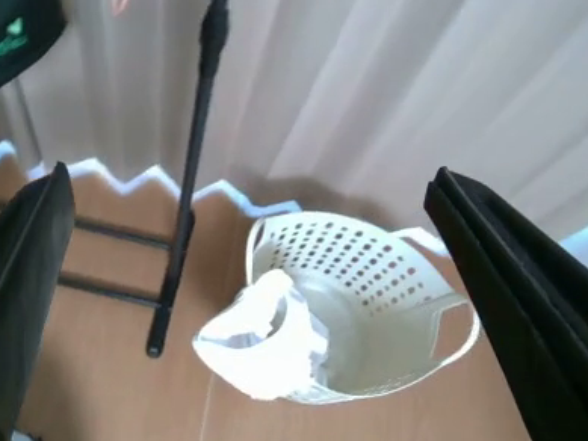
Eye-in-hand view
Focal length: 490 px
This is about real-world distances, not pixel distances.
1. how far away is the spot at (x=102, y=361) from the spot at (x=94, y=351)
I'd say 3.1cm.
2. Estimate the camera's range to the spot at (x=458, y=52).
It's 88.4cm away.
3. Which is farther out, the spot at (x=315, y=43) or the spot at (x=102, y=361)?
I think the spot at (x=102, y=361).
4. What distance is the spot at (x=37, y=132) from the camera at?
Its depth is about 118.9cm.
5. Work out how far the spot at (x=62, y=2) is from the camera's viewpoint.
Its depth is about 82.6cm.
